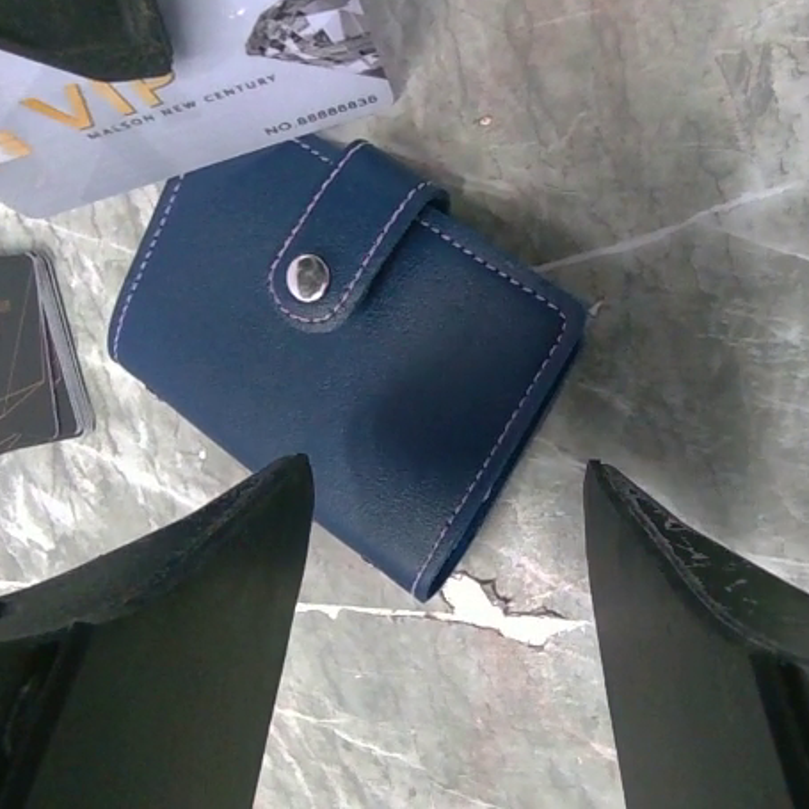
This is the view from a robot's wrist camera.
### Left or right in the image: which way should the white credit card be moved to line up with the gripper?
right

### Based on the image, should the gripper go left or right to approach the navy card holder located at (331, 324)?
left

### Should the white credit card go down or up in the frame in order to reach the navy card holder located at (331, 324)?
down

